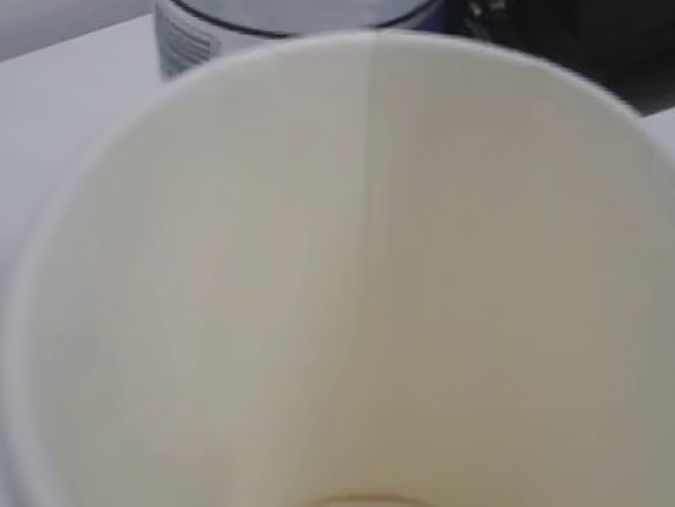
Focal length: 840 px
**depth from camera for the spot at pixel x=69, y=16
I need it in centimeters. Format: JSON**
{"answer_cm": 52.6}

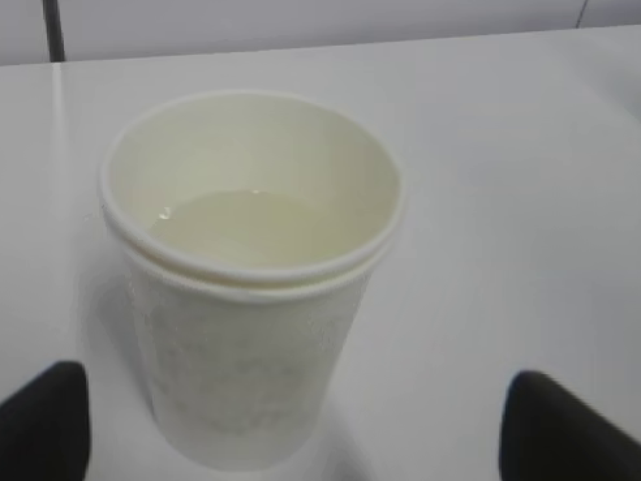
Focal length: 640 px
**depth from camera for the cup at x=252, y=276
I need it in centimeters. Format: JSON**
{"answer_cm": 11.6}

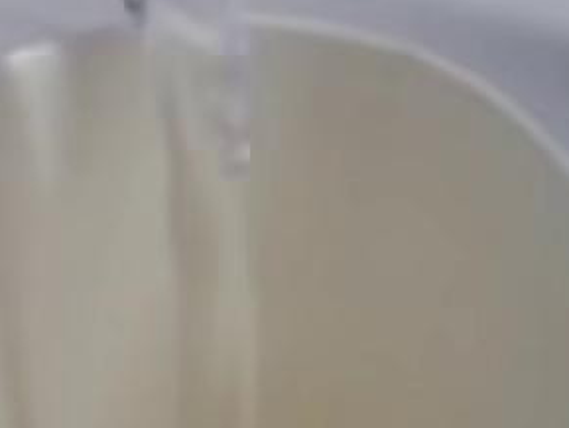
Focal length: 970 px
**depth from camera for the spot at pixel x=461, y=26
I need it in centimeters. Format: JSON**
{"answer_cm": 40.3}

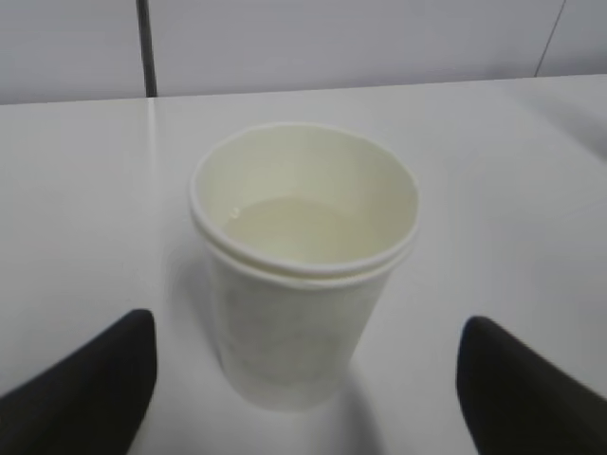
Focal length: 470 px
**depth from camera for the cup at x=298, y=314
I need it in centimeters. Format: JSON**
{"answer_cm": 12.1}

